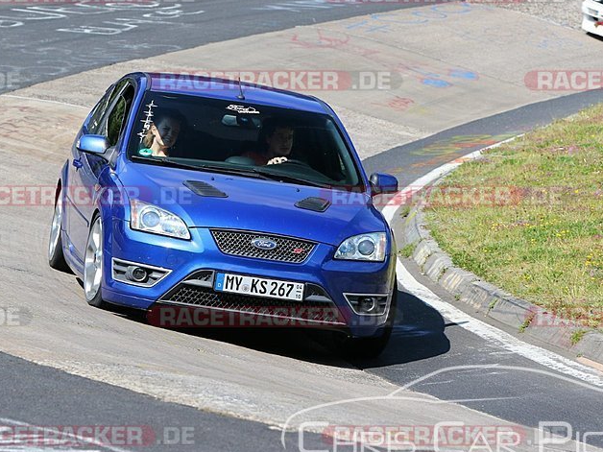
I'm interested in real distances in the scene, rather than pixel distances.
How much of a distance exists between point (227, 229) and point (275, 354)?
1.08 m

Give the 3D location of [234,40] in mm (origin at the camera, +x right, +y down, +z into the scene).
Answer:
(-1178, -3271, 44576)

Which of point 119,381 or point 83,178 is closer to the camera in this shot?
point 119,381

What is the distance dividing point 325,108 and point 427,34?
28.2m

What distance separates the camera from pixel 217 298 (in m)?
15.7

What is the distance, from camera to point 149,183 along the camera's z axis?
16.7 metres

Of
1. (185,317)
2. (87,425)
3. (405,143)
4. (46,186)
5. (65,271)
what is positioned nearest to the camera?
(87,425)

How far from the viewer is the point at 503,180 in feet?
96.3

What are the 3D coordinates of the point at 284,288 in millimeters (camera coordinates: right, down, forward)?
(-105, 389, 15766)

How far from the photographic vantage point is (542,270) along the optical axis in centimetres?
2129

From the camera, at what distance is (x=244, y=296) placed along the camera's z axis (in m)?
15.7

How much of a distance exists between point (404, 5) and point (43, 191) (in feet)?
87.4

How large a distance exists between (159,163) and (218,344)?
1846mm

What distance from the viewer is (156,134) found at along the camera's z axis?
1805 centimetres

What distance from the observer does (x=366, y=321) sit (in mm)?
16555

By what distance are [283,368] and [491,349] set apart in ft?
9.99

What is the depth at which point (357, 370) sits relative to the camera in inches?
647

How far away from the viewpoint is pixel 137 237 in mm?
15965

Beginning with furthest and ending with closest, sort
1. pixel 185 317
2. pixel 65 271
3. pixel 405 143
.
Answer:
pixel 405 143, pixel 65 271, pixel 185 317

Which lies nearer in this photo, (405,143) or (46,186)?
(46,186)

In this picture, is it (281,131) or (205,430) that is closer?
(205,430)

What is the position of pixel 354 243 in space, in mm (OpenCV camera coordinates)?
(346, 112, 16412)

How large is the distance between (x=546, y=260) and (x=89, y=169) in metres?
4.96
